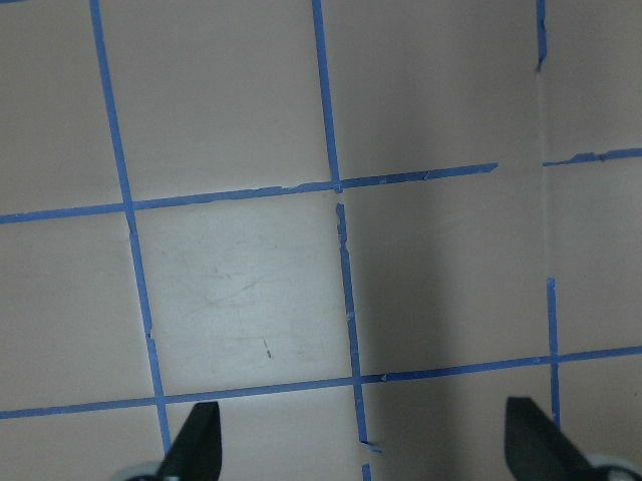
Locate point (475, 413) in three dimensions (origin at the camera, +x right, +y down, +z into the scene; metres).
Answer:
(0.189, 0.213, 0.578)

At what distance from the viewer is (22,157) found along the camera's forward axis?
52.9 centimetres

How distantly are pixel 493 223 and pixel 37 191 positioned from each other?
0.529 meters

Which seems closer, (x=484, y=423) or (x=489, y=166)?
(x=489, y=166)

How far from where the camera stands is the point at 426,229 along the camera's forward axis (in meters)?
0.546

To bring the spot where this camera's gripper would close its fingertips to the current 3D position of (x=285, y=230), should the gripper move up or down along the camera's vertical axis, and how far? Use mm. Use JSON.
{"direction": "up", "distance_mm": 71}

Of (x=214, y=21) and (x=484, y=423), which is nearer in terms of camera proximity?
(x=214, y=21)

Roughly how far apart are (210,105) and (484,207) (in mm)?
335

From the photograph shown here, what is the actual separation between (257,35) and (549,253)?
0.419 m

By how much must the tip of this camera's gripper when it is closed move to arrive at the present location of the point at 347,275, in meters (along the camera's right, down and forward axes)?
(0.016, -0.019, 0.392)

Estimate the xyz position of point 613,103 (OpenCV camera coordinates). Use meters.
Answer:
(0.330, -0.158, 0.528)

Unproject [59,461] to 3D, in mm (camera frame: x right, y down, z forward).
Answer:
(-331, 275, 581)

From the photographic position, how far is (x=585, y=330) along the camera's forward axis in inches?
22.25

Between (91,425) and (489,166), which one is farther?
(91,425)

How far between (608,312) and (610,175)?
0.538 feet

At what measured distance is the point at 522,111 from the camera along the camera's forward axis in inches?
20.80

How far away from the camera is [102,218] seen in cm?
54.0

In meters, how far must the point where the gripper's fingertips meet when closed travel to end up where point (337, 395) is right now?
0.433

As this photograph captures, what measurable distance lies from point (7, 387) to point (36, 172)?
266 millimetres

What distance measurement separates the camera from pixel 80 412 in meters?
0.572

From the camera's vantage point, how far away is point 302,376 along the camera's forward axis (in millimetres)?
569

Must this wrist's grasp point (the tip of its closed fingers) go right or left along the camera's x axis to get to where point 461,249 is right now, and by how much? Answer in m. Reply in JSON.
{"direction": "right", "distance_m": 0.151}

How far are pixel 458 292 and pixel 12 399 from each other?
0.560 metres

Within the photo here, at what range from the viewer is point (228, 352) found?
1.850 ft

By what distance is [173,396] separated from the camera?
1.872 ft
